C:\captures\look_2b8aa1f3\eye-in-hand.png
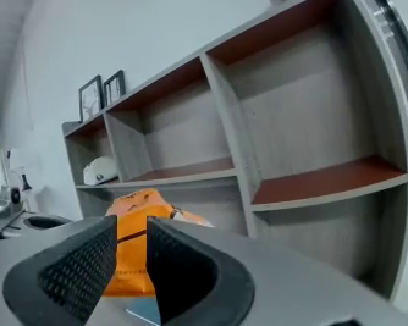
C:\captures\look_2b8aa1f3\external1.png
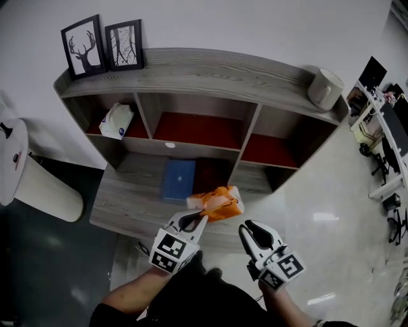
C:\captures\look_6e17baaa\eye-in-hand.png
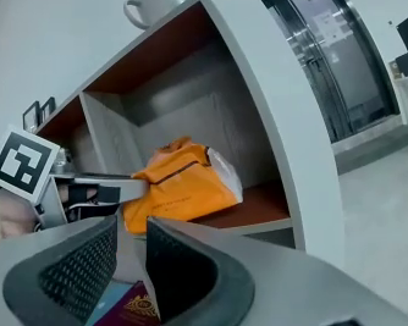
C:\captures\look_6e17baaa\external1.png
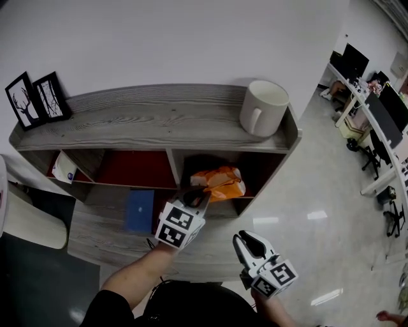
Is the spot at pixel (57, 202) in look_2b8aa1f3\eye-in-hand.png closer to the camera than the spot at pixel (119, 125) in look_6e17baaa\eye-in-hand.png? no
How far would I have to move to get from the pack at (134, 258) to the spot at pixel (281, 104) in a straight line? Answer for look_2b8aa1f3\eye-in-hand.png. 379 mm
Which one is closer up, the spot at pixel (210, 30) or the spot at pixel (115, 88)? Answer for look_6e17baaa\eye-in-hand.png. the spot at pixel (210, 30)
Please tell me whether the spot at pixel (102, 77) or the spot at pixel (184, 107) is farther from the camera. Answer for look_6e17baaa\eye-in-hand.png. the spot at pixel (184, 107)
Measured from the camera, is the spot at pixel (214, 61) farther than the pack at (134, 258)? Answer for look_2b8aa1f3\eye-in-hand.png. yes
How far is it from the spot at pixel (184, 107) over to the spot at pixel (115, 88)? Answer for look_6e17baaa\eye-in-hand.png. 148 mm
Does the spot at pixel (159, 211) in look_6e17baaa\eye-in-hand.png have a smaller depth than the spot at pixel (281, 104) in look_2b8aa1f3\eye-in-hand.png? yes
